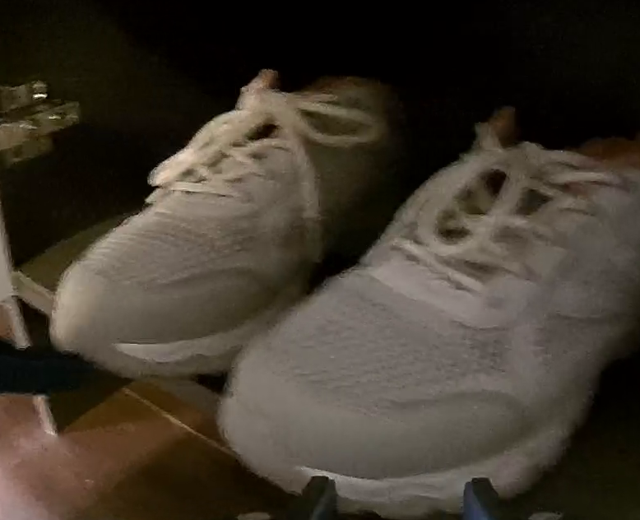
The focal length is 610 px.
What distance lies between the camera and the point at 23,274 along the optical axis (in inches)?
16.29

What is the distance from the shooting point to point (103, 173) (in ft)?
1.496

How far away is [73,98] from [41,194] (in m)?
0.073

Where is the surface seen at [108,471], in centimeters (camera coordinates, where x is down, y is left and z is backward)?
(16.7, 18.1, -47.1)

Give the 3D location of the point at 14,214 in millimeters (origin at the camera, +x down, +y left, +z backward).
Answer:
(-40, 222, -408)

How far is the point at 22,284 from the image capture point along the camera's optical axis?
1.365 ft

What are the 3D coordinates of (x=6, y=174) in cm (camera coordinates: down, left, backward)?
(-6.7, 22.2, -39.4)

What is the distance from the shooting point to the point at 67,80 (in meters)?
0.407

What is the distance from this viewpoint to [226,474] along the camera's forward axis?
1.544ft

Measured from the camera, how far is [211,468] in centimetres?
47.6

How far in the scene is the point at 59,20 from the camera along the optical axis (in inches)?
15.07

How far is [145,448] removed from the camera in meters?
0.496

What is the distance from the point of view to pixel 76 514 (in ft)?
1.392
